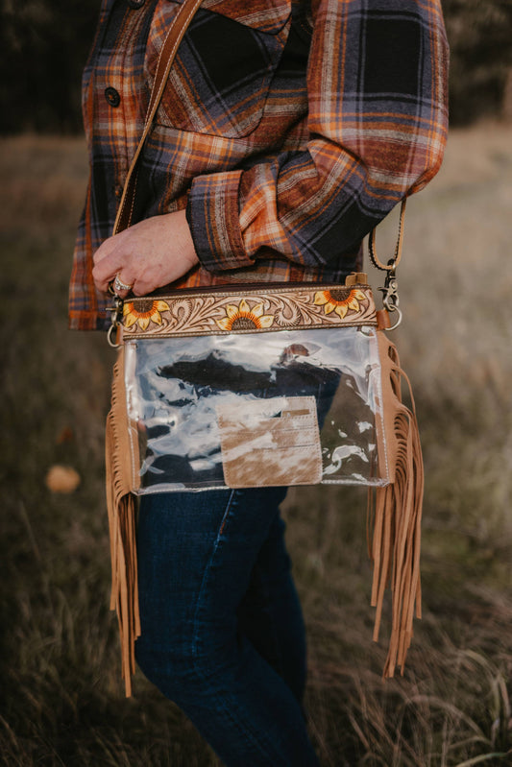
Need depth of the metal swivel clip at (x=391, y=295) from the camera.
The metal swivel clip at (x=391, y=295) sits about 32.4 inches away.

Could you estimate how far the tan leather trim at (x=249, y=311) is from the camera?
Approximately 31.7 inches.

how about the clear vinyl bag at (x=254, y=390), is it farther than 16 inches from the camera
Yes

distance camera the rolled sleeve at (x=217, y=221)
I'd say 30.7 inches.

From the camera, how far is the leather fringe at (x=397, y=514)?
33.0 inches, roughly.

From where this photo was taken, how far away is pixel (x=313, y=323)?
Roughly 31.8 inches.

